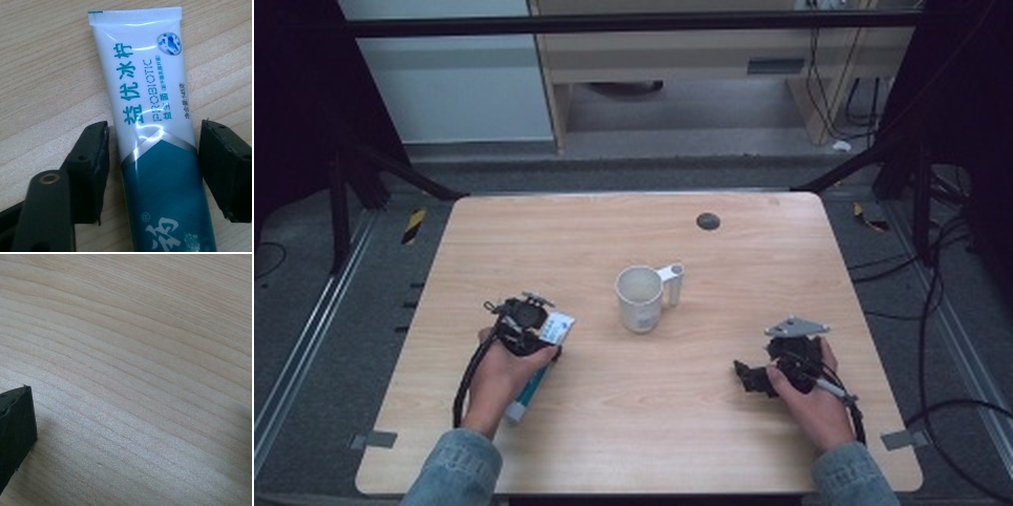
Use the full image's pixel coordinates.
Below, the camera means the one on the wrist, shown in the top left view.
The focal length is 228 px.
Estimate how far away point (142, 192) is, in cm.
9.0
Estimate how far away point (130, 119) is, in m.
0.095
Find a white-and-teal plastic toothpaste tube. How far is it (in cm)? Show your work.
Location: (155, 121)
Endpoints: (117, 136), (192, 126)
Span in pixels = √((192 − 117)² + (136 − 126)²) = 76 px
Physical span ≈ 3.3 cm
Depth = focal length × physical span / span in pixels = 228 × 3.3 / 76 = 9.9 cm
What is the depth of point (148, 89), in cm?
9.8
